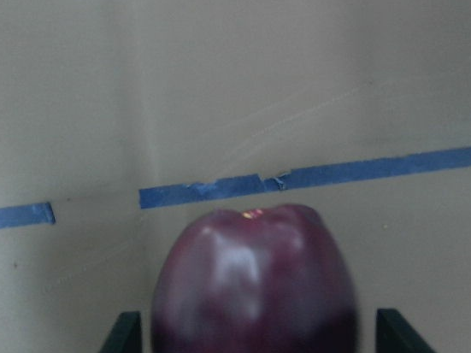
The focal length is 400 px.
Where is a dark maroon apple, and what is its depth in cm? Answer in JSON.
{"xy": [254, 304], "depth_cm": 17.2}
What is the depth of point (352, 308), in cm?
19.7
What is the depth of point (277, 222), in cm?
19.0
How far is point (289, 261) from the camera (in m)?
0.180
